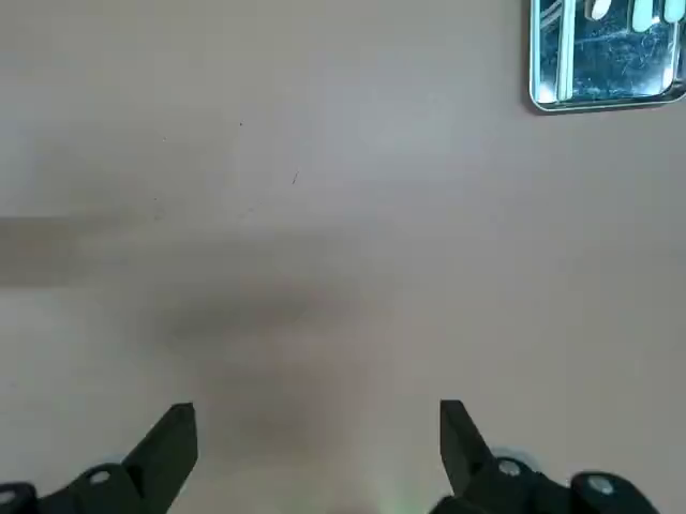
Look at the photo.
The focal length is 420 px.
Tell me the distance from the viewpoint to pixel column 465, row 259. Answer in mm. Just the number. 571
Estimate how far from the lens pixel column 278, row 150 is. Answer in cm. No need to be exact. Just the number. 54
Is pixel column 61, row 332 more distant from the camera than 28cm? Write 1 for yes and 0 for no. 1
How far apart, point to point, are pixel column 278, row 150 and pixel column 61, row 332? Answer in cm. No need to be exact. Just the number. 41
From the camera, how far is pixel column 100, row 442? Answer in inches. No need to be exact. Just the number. 25
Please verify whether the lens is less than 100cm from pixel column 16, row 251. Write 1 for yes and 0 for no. 1
